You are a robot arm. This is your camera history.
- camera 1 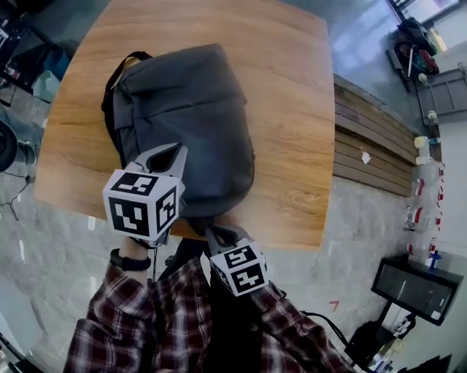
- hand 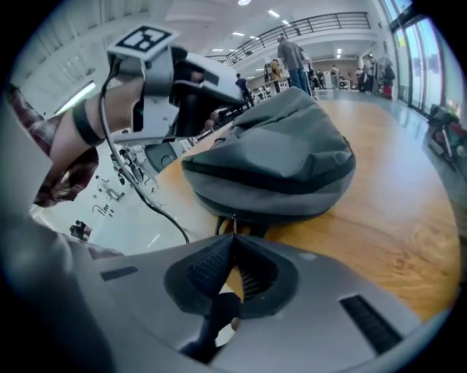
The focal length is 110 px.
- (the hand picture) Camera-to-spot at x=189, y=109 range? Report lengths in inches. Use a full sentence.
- From where the picture was taken, the spot at x=189, y=109 is about 5.2 inches away.
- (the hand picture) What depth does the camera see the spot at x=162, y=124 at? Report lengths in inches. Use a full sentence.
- Seen from the camera, the spot at x=162, y=124 lies at a depth of 3.6 inches.
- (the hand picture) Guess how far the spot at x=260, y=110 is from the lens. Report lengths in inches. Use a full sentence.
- The range from the camera to the spot at x=260, y=110 is 13.2 inches.
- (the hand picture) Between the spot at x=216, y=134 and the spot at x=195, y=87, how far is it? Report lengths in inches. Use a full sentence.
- As the crow flies, the spot at x=195, y=87 to the spot at x=216, y=134 is 22.8 inches.
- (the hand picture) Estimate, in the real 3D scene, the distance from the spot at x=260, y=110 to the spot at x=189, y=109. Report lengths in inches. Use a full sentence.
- The real-world distance between the spot at x=260, y=110 and the spot at x=189, y=109 is approximately 11.5 inches.
